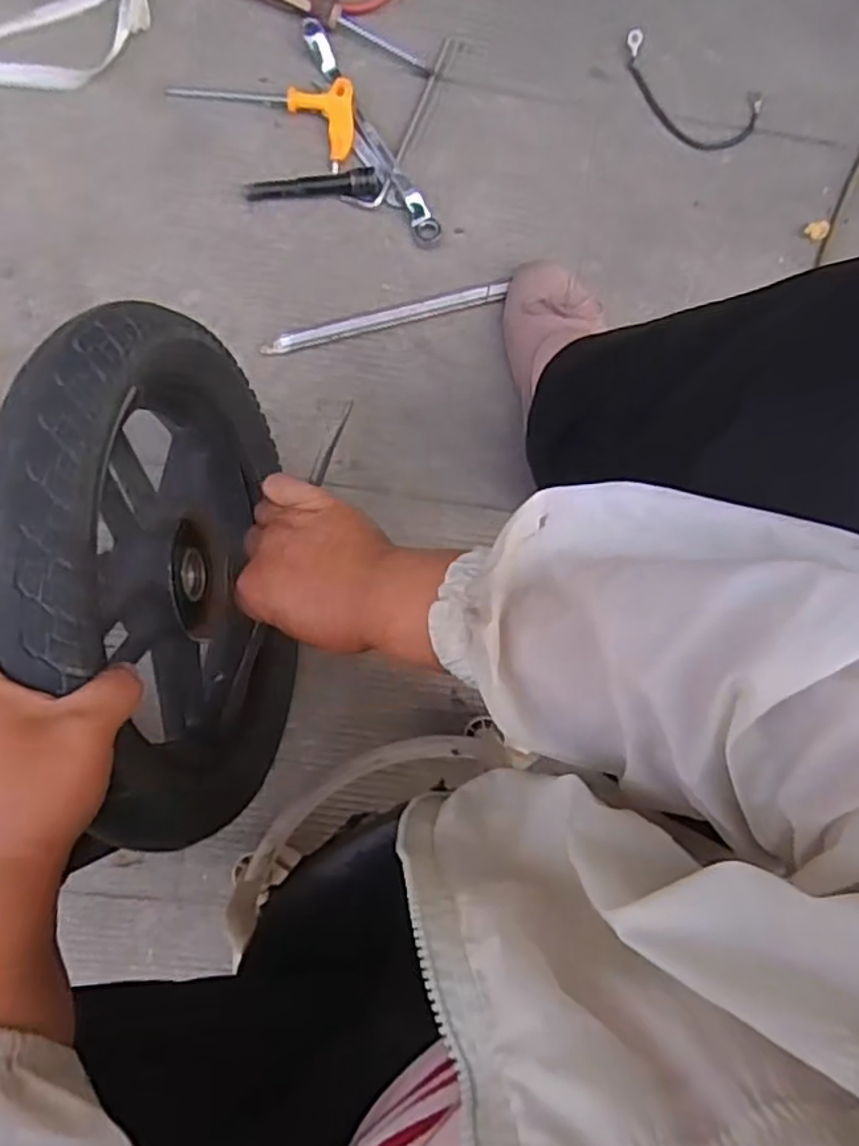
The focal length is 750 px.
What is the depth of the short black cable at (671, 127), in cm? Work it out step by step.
Opposite edges: (625, 51), (757, 123)
True size parallel to the image plane ~ 14.6 cm
Size in the image = sqrt((757 - 625)**2 + (123 - 51)**2) = 150 px
Distance = focal length * true size / size in the image = 750 * 14.6 / 150 = 73.0 cm
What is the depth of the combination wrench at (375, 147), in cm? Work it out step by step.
Opposite edges: (303, 20), (434, 244)
True size parallel to the image plane ~ 24.2 cm
Size in the image = sqrt((434 - 303)**2 + (244 - 20)**2) = 259 px
Distance = focal length * true size / size in the image = 750 * 24.2 / 259 = 70.1 cm
